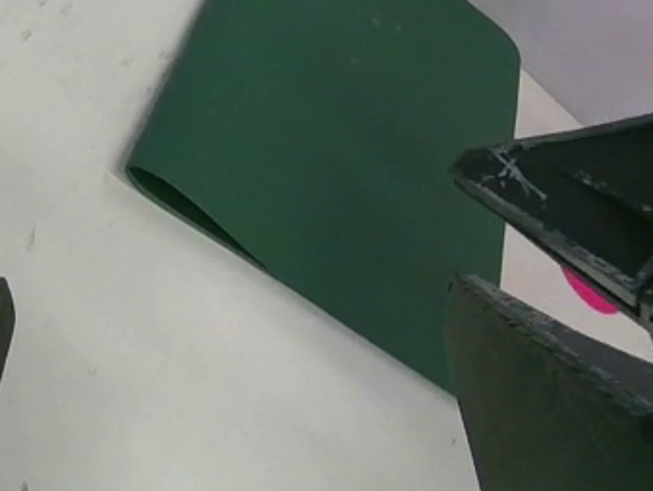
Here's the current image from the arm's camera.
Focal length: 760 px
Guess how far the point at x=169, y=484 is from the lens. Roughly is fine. Roughly 27 cm from the viewpoint.
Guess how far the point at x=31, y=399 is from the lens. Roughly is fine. Roughly 25 cm from the viewpoint.
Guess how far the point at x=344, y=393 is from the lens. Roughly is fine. Roughly 34 cm from the viewpoint.
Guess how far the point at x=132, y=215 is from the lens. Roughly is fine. Roughly 31 cm from the viewpoint.
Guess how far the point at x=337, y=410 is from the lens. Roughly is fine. Roughly 34 cm from the viewpoint.
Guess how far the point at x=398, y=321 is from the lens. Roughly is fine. Roughly 38 cm from the viewpoint.
